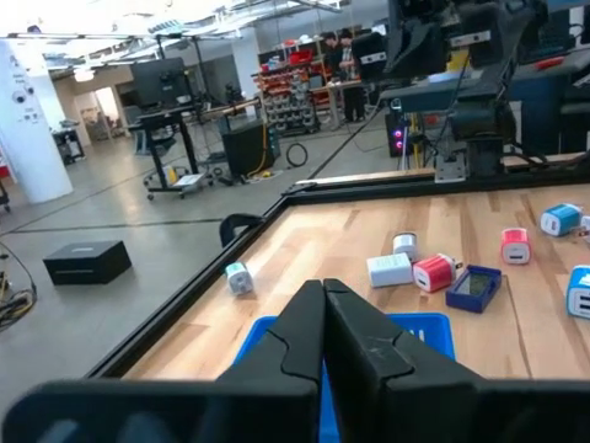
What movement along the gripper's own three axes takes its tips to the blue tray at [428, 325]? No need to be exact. Right: 9 cm, down: 12 cm, forward: 16 cm.
